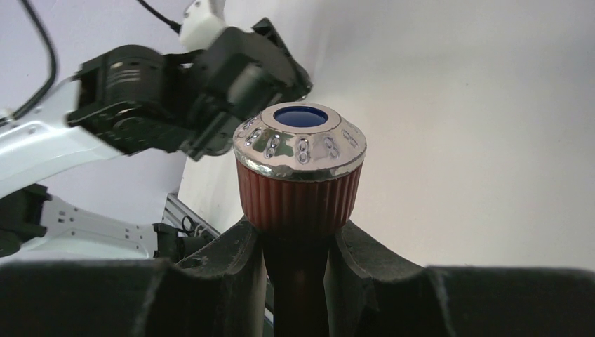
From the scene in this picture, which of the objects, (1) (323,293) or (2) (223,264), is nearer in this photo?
(2) (223,264)

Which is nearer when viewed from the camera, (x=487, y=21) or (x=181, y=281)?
(x=181, y=281)

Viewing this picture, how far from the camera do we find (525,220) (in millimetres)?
259

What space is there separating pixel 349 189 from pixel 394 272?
0.03 metres

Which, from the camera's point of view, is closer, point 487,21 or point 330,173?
point 330,173

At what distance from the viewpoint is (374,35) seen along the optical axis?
415 millimetres

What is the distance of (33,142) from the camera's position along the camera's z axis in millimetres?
236

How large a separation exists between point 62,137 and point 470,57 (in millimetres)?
384

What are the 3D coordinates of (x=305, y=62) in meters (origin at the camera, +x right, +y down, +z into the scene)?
(0.009, -0.180, 0.514)

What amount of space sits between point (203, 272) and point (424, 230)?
30.2 cm

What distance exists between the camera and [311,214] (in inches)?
3.60

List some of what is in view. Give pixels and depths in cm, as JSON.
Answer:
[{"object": "reddish-brown faucet", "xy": [299, 175], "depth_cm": 8.3}]

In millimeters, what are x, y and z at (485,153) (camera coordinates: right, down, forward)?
(179, -15, 291)

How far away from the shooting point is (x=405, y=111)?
0.36 m

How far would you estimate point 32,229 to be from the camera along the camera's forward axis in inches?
13.43

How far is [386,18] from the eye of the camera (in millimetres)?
403

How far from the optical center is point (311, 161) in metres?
0.08

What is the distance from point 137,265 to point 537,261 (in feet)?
1.02
